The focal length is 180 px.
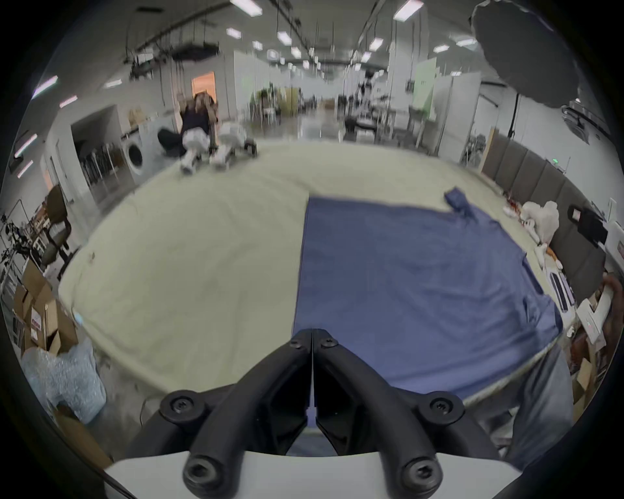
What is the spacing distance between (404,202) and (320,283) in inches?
12.92

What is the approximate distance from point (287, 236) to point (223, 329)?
7.22 inches

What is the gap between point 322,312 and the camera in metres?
0.22

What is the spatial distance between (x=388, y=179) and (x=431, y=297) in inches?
16.51

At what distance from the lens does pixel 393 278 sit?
0.843 feet

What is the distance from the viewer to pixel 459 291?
0.24 m

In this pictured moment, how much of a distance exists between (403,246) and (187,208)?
49.6 centimetres

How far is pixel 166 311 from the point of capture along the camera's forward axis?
203 mm

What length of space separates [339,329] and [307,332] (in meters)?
0.12

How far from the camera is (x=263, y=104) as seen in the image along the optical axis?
438.9 cm

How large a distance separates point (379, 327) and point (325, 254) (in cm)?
13.5

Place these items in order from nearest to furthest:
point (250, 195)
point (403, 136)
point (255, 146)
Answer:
1. point (250, 195)
2. point (255, 146)
3. point (403, 136)

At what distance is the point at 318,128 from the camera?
12.337 feet

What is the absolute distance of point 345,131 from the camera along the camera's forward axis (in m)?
3.57

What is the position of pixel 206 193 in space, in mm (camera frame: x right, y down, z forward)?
(-295, -157, 443)

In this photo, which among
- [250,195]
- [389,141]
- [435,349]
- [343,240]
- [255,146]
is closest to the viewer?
[435,349]

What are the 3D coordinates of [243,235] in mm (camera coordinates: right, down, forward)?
(-124, -26, 317)

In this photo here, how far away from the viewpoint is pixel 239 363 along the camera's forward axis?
0.552ft

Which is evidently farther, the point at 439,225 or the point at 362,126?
the point at 362,126

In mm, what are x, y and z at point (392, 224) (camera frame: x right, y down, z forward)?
(163, -51, 350)

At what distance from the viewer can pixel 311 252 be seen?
291 millimetres

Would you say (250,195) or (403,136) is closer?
(250,195)

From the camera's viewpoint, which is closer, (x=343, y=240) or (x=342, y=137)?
(x=343, y=240)
